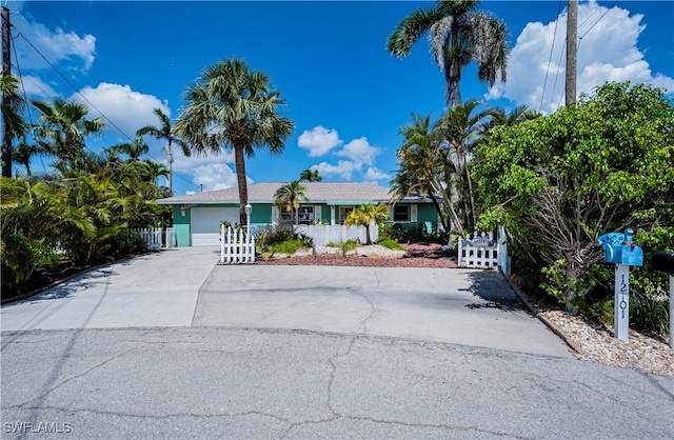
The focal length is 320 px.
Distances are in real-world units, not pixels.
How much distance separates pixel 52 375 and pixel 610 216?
7.68 m

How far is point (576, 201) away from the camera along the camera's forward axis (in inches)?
203

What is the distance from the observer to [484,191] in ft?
18.6

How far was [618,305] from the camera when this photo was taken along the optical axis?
14.1ft

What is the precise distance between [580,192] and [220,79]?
11398mm

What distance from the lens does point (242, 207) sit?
12836 mm

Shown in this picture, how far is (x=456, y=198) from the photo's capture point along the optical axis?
47.9 ft

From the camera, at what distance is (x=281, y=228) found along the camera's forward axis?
14672 mm

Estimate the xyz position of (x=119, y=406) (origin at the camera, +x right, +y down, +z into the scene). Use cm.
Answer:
(-190, 163, 282)

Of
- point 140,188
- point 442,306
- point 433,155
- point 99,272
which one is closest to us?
point 442,306

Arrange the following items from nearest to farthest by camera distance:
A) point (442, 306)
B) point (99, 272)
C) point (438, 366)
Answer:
point (438, 366), point (442, 306), point (99, 272)

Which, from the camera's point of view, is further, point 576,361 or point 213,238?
point 213,238

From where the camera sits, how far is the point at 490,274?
8938 millimetres

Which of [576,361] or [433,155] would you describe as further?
[433,155]

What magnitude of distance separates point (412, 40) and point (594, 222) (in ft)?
46.6

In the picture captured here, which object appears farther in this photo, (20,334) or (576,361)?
(20,334)

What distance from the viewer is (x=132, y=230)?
47.3ft

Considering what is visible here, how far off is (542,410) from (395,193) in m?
13.7

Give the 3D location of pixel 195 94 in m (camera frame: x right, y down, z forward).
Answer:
(-5.33, -4.73, 12.19)

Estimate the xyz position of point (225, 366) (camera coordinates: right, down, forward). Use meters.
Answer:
(-1.23, 1.62, 3.58)

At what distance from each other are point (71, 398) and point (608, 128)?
7.26m

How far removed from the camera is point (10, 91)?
8.44 meters

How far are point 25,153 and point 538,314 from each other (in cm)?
3349
